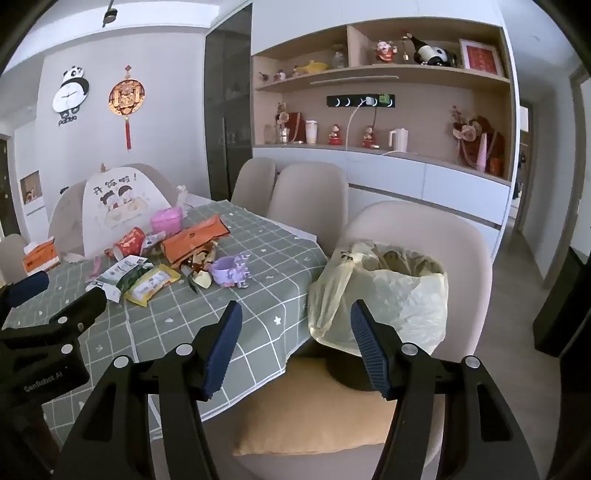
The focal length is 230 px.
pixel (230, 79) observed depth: 1.53 m
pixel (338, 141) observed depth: 1.39 m
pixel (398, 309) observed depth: 0.30 m
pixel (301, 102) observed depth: 1.51 m
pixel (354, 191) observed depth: 1.19 m
